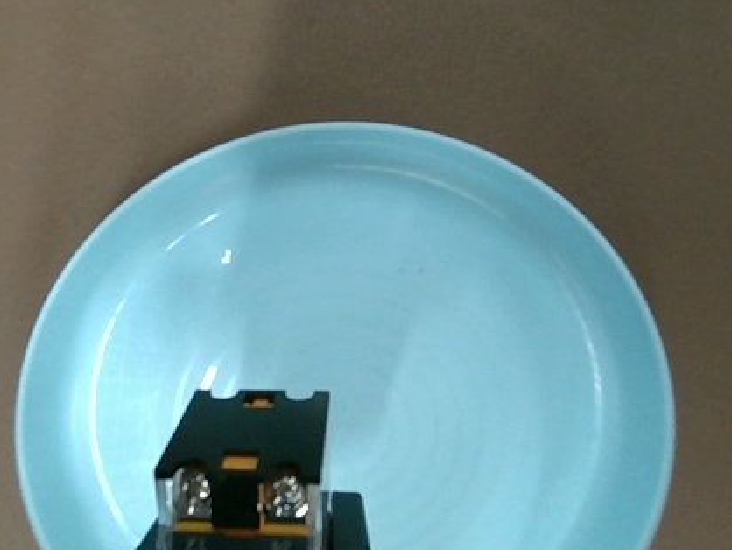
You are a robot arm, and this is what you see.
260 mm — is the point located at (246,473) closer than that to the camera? yes
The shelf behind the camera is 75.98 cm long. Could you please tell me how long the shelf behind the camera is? 75.98 cm
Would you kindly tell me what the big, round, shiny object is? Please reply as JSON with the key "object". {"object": "plate"}
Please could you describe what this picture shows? A dark electrical component with two metal screws and orange details appears in front of a round, light blue plate on a brown surface.
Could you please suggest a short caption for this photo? Electrical part and blue plate
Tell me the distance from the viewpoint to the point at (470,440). about 207 mm
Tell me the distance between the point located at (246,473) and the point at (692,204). about 158 mm
